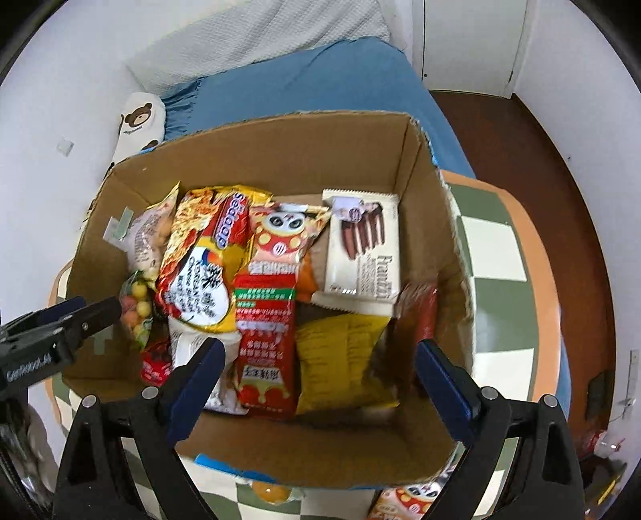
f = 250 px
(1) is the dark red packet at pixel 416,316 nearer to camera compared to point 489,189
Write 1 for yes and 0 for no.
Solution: 1
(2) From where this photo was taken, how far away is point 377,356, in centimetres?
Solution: 19.4cm.
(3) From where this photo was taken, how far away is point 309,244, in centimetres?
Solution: 22.3cm.
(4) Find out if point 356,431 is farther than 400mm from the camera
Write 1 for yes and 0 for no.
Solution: 0
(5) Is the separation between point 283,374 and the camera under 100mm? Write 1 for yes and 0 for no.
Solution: 0
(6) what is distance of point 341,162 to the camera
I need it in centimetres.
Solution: 22.6cm.
